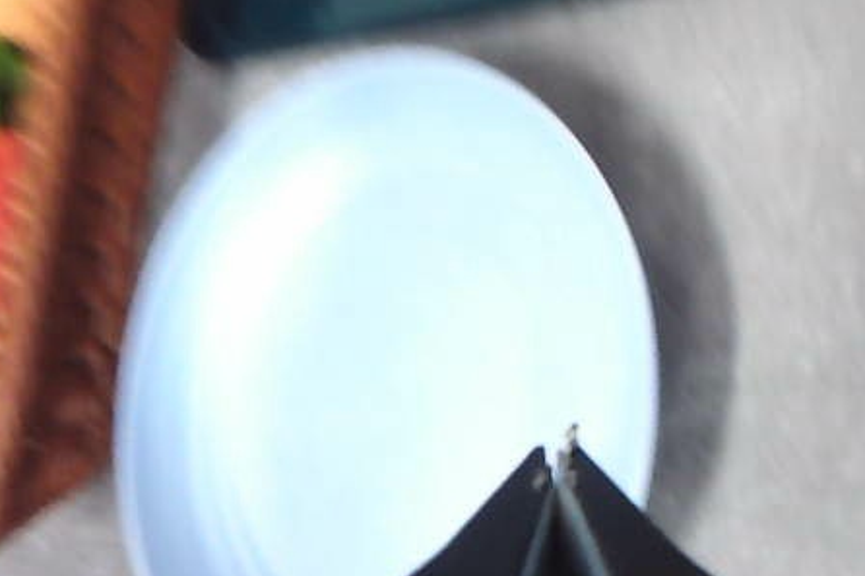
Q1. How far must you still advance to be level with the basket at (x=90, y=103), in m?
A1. Roughly 0.21 metres.

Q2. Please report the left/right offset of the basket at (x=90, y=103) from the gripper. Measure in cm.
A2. Just about 16 centimetres to the left.

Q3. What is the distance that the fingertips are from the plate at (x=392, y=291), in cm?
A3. Close to 17 centimetres.

